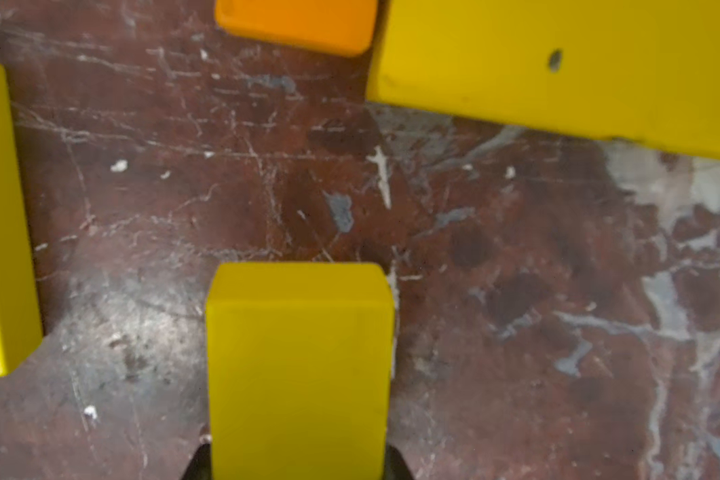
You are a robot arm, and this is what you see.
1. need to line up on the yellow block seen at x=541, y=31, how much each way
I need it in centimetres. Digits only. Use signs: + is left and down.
(-4.3, -7.7)
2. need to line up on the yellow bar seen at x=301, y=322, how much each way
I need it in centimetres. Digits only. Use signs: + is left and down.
(-0.1, -3.9)
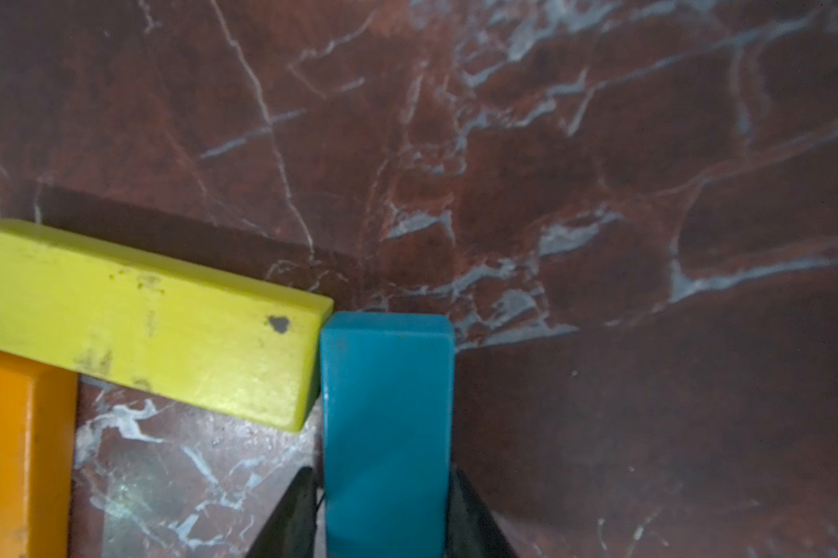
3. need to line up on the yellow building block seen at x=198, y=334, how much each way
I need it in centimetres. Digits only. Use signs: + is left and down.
(4.1, -4.1)
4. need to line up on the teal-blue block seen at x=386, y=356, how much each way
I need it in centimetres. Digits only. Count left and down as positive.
(-0.2, -4.1)
